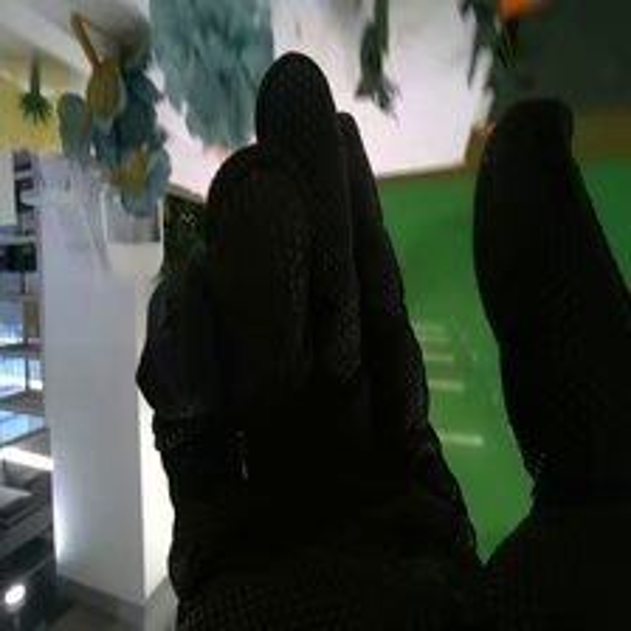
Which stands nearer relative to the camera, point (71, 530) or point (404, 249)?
point (404, 249)

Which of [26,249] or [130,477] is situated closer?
[130,477]

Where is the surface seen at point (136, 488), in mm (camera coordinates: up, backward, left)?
(-800, -2558, 1474)

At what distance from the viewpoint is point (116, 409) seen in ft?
8.458

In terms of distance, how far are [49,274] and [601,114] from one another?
351.3 centimetres

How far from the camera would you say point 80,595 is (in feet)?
9.022

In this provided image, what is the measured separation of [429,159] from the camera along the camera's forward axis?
0.267m

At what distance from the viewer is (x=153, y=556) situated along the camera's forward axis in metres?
2.663

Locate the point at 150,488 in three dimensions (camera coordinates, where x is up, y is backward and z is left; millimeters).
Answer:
(-815, -2609, 1385)

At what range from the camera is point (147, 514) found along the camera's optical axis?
2.600 metres

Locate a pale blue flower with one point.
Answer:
(212, 63)

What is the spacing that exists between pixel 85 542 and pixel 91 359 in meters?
0.915

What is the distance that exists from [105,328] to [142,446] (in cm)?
62.3

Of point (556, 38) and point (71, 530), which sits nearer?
point (556, 38)

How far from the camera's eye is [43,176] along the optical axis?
2583 mm

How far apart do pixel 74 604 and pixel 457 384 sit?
11.290ft

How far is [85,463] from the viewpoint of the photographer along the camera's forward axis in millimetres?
2683

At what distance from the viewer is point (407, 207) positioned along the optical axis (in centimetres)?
115.2
